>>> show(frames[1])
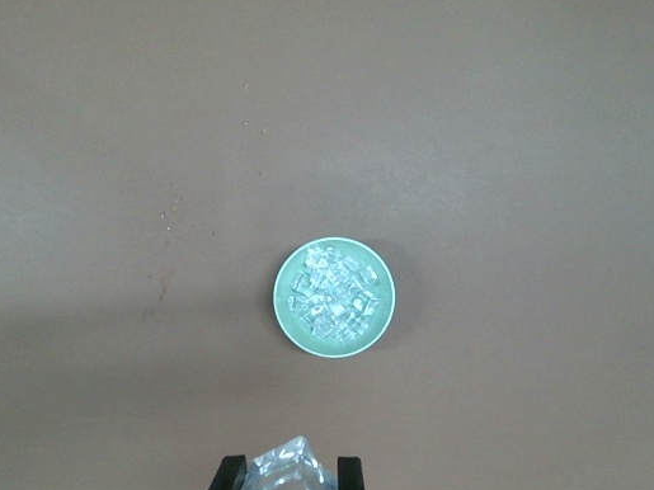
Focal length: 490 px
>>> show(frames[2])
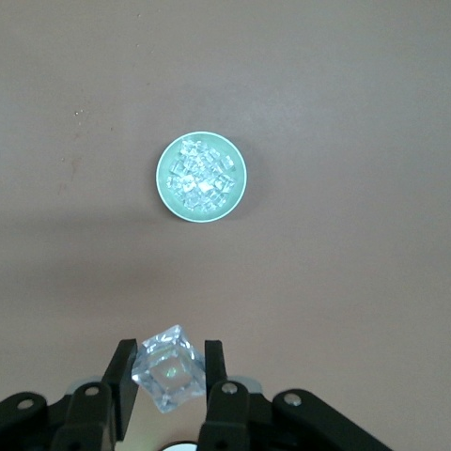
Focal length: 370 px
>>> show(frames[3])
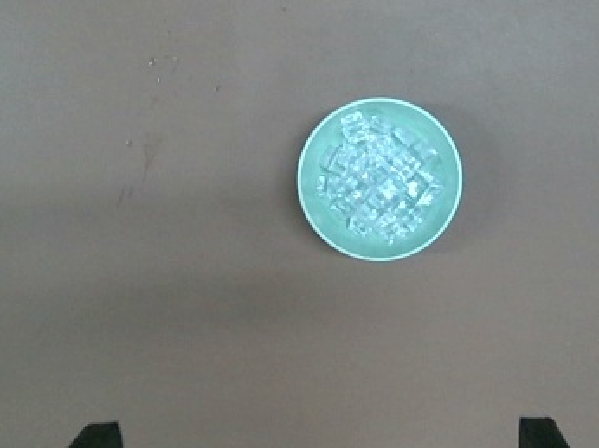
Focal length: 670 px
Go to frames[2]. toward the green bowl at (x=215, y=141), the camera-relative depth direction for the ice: farther
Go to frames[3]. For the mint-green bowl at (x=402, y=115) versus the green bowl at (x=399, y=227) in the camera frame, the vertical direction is up.
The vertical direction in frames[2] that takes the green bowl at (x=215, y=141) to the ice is down.
